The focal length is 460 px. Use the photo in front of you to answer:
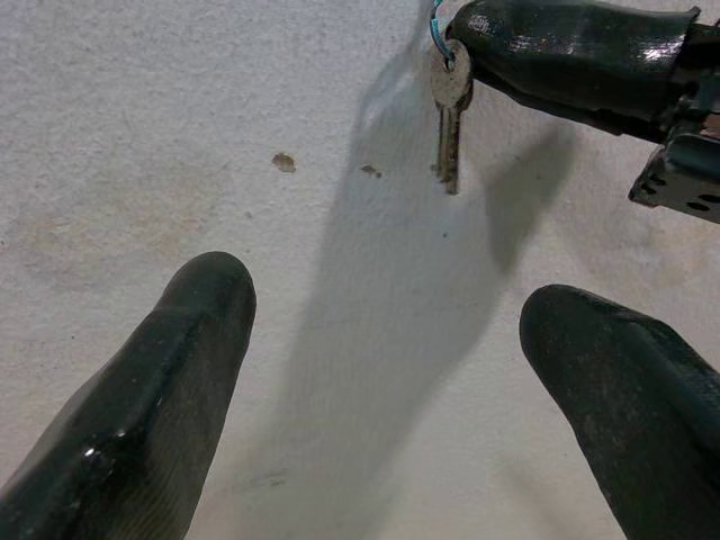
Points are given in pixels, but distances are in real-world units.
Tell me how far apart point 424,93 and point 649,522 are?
131mm

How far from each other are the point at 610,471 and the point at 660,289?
0.207 m

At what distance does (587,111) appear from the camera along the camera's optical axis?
14.0 centimetres

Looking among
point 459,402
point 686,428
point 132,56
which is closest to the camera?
point 686,428

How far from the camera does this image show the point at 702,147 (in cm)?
11.3

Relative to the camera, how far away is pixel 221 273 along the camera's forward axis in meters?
0.091

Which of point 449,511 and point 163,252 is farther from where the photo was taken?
point 449,511

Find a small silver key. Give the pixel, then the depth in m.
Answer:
(449, 128), 0.161 m

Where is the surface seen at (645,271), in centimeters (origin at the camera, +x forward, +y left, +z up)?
(23.0, -14.6, -0.1)

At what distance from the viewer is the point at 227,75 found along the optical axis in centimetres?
13.9

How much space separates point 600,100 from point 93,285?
0.577ft

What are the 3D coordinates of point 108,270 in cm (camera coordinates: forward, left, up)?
(16.2, 8.9, 0.0)

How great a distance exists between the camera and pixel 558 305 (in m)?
0.092

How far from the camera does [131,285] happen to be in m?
0.167

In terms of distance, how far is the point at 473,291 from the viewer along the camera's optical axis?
0.211 m

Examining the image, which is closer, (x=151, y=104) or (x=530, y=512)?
(x=151, y=104)

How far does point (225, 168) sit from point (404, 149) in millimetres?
63

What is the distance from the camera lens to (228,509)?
251 millimetres
